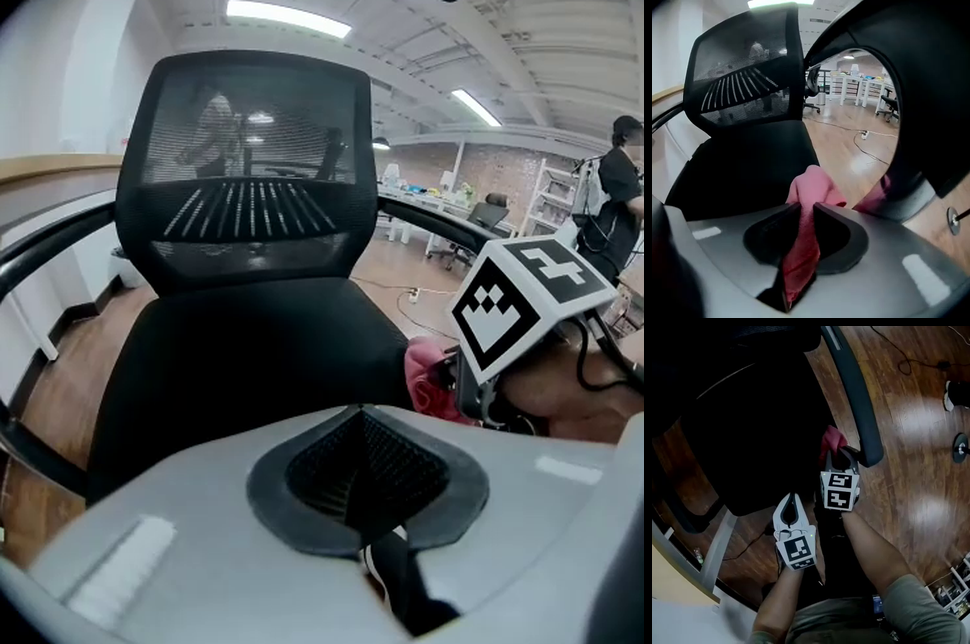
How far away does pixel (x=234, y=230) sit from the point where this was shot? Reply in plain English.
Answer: The distance from the camera to pixel (x=234, y=230) is 34.8 cm.
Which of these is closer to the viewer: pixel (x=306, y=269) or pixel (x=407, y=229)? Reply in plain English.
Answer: Comparing pixel (x=306, y=269) with pixel (x=407, y=229), the nearer to the camera is pixel (x=306, y=269).
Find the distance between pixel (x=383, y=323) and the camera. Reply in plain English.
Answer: In this image, the depth of pixel (x=383, y=323) is roughly 37.0 cm.
